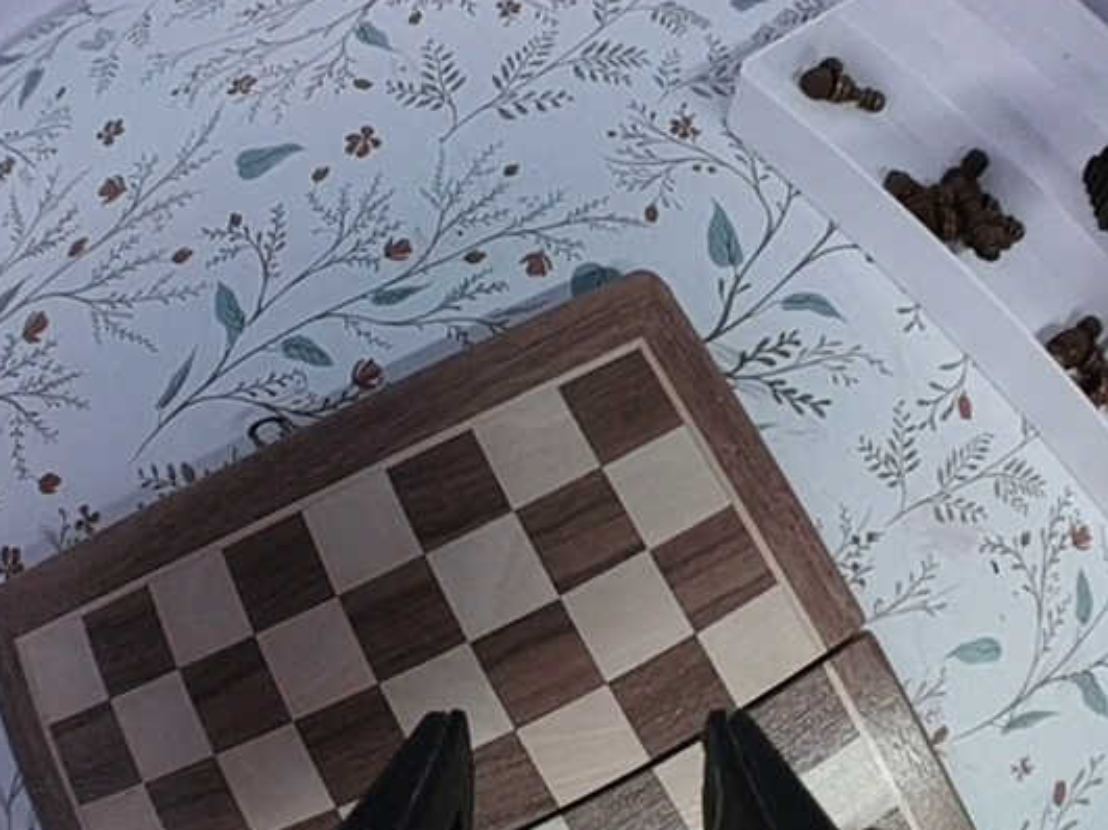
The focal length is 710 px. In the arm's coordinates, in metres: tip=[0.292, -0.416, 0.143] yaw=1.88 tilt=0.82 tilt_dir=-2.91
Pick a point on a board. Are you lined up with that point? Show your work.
Board: pixel (547, 539)
Spot straight below the gripper: (558, 694)
Offset right in the image ≈ -0.004 m
Offset up in the image ≈ 0.047 m
Image right, in the arm's axes = (cos(yaw), sin(yaw)) = (cos(1.88), sin(1.88)) = (-0.304, 0.953)
Image up, in the arm's axes = (-sin(yaw), cos(yaw)) = (-0.953, -0.304)
Move = offset right × image right + offset up × image up = -0.004 × (-0.304, 0.953) + 0.047 × (-0.953, -0.304) = (-0.044, -0.018) m
Goal = tip + move = (0.292, -0.416) + (-0.044, -0.018) = (0.248, -0.434) m
Length of the move = √((-0.044)² + (-0.018)²) = 0.048 m
Lined up (within 0.02 m)? 0.048 ≥ 0.02, so no
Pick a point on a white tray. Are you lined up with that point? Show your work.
White tray: pixel (990, 61)
Spot straight below the gripper: (558, 694)
Offset right in the image ≈ 0.233 m
Offset up in the image ≈ 0.297 m
Image right, in the arm's axes = (cos(yaw), sin(yaw)) = (cos(1.88), sin(1.88)) = (-0.304, 0.953)
Image up, in the arm's axes = (-sin(yaw), cos(yaw)) = (-0.953, -0.304)
Move = offset right × image right + offset up × image up = 0.233 × (-0.304, 0.953) + 0.297 × (-0.953, -0.304) = (-0.354, 0.132) m
Goal = tip + move = (0.292, -0.416) + (-0.354, 0.132) = (-0.062, -0.284) m
Length of the move = √((-0.354)² + 0.132²) = 0.378 m
Lined up (within 0.02 m)? 0.378 ≥ 0.02, so no
